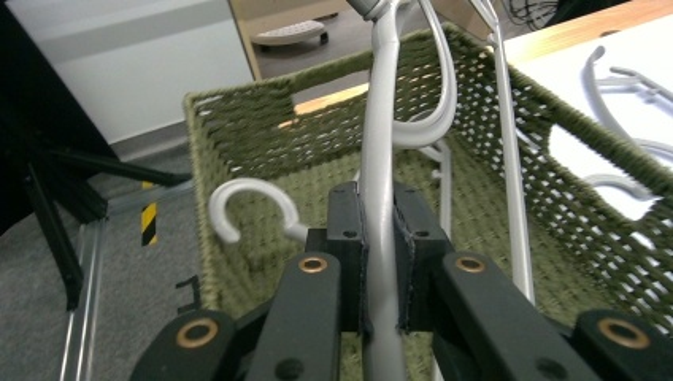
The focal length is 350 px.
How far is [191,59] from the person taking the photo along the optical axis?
1244mm

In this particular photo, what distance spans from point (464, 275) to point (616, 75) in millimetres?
526

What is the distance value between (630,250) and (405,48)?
0.239 meters

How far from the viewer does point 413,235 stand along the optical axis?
79mm

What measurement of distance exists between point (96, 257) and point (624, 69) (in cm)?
135.9

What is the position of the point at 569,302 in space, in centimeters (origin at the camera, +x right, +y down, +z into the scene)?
(17.2, 8.3, 25.4)

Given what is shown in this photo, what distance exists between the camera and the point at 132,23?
109.8cm

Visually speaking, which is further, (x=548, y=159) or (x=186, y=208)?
(x=186, y=208)

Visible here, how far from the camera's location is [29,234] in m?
1.183

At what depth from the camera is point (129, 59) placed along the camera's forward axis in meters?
1.152

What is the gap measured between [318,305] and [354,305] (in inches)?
0.79

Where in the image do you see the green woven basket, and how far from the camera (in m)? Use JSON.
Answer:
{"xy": [262, 135], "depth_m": 0.338}

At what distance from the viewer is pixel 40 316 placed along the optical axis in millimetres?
971

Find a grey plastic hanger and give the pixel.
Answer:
(380,159)

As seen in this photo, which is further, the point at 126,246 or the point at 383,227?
the point at 126,246

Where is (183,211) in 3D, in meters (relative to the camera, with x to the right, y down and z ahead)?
(-0.529, 0.074, 1.182)

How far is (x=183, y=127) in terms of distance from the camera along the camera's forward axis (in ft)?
4.531

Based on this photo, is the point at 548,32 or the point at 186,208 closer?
the point at 548,32

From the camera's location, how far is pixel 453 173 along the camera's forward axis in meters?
0.347
